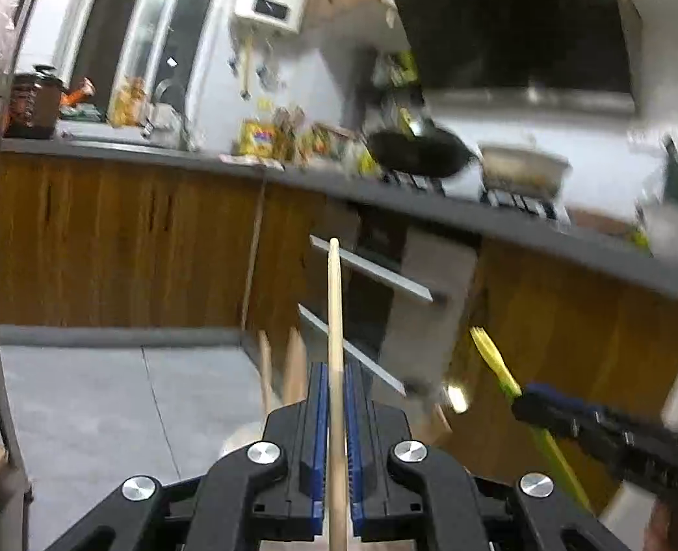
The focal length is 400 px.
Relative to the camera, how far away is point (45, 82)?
1073 mm

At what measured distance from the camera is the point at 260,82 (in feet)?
6.296

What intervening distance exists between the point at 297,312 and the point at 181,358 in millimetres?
591

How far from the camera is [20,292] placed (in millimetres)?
1141

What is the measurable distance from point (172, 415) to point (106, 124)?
4.630 ft

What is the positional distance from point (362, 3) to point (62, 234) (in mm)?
1457

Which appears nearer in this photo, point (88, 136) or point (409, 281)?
point (409, 281)

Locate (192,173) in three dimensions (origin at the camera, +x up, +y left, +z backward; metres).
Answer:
(0.383, 0.544, -1.392)

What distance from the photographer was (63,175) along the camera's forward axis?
1.127 m

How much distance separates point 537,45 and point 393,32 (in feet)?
2.536

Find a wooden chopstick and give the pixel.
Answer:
(335, 307)

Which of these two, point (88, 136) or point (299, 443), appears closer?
point (299, 443)

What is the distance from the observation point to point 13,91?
0.983m

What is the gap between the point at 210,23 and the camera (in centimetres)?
178.5

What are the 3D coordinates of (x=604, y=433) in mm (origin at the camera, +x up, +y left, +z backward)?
(-72, -121, -142)

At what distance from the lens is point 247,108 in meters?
1.933

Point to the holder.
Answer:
[240, 436]

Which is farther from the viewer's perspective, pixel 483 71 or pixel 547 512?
pixel 483 71

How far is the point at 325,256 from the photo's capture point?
1.155m
